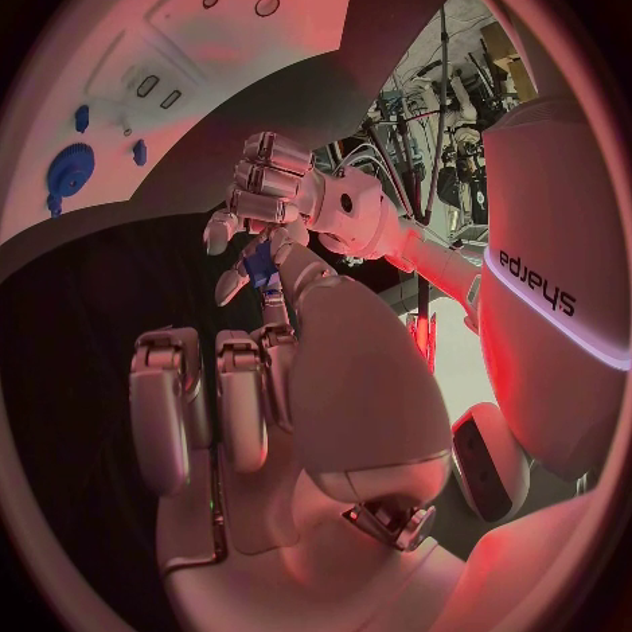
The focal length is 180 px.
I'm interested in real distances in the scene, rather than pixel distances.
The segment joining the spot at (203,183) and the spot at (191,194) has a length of 4.7 centimeters.
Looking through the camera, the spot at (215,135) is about 21.9 centimeters away.
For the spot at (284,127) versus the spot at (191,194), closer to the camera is the spot at (284,127).
